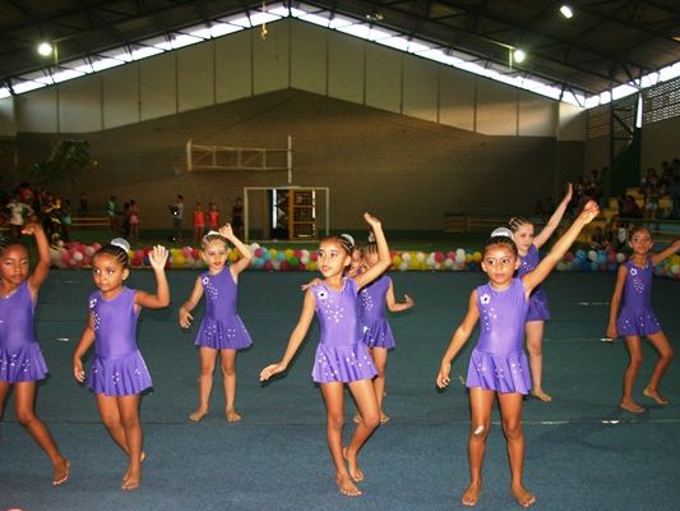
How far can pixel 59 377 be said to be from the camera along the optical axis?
633 centimetres

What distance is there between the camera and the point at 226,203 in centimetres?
2673

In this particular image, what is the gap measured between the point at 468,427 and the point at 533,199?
80.3 feet

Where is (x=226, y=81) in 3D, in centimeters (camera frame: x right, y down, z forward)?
(-480, -736, 2619)

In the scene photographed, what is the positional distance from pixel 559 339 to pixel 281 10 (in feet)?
69.9

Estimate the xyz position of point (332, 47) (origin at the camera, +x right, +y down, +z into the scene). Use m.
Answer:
(-0.32, -8.76, 26.22)

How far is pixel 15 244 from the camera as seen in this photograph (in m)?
3.93

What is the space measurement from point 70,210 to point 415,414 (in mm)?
24455

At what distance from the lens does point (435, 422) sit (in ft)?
16.6

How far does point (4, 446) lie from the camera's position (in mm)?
4476

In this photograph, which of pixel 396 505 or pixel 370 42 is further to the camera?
pixel 370 42

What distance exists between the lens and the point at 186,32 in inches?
996

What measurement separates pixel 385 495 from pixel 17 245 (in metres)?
2.77

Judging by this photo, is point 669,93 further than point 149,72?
No

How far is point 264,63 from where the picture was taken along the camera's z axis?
1030 inches

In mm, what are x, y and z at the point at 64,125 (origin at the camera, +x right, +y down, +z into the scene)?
(-11707, -5502, 26299)

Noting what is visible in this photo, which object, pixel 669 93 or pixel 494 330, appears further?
pixel 669 93

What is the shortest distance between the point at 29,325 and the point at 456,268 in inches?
518

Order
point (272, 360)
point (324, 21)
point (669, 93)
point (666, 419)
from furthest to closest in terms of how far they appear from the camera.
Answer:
point (324, 21)
point (669, 93)
point (272, 360)
point (666, 419)

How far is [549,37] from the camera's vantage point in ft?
68.2

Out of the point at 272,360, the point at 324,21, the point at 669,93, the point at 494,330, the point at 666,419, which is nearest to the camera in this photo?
the point at 494,330

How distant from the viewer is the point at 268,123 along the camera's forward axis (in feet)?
86.9

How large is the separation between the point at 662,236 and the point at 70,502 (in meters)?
17.6
